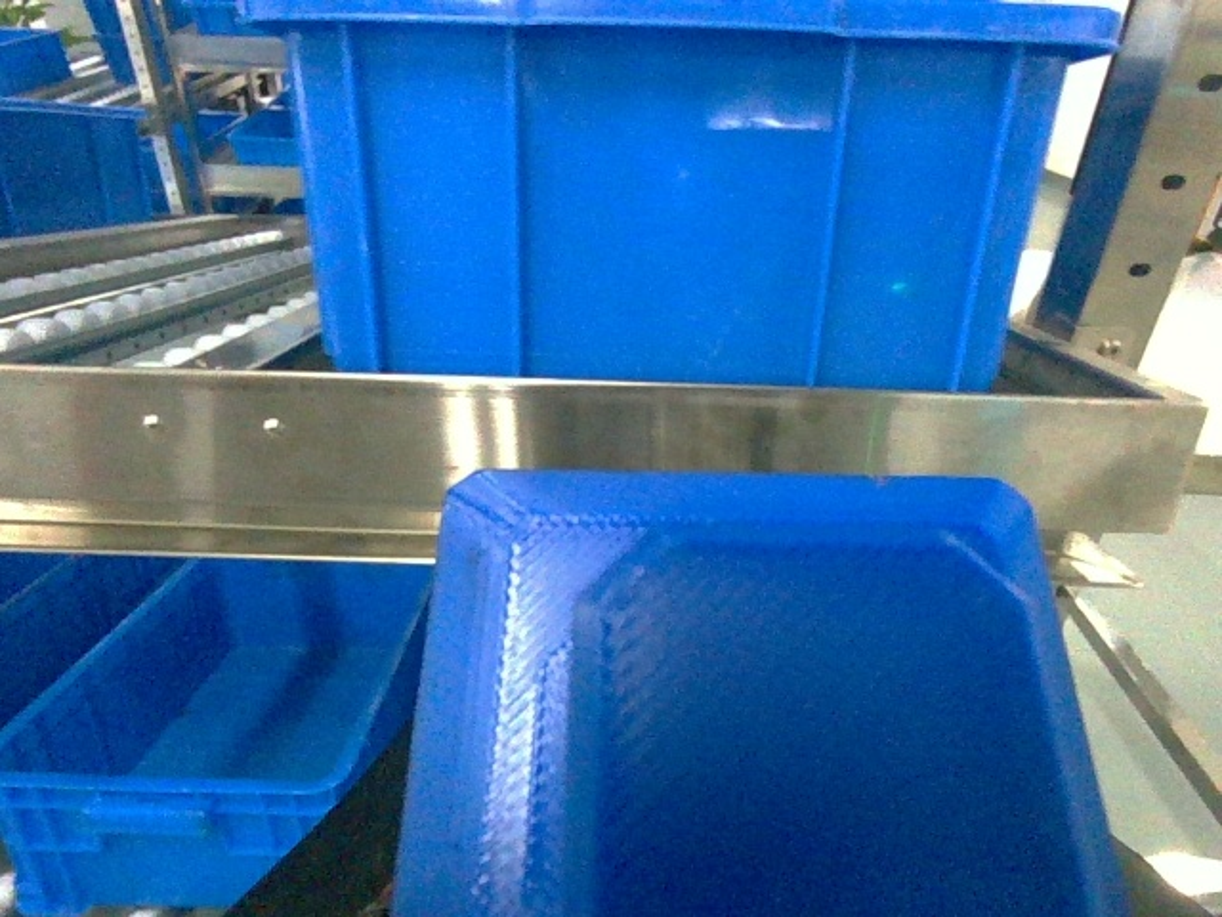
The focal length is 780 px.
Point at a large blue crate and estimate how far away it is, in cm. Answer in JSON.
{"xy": [770, 191], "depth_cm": 32.4}
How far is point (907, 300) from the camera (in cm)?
34.6
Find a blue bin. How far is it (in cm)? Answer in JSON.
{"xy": [155, 711], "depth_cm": 88.5}
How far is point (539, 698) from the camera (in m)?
0.067
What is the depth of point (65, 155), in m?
1.044
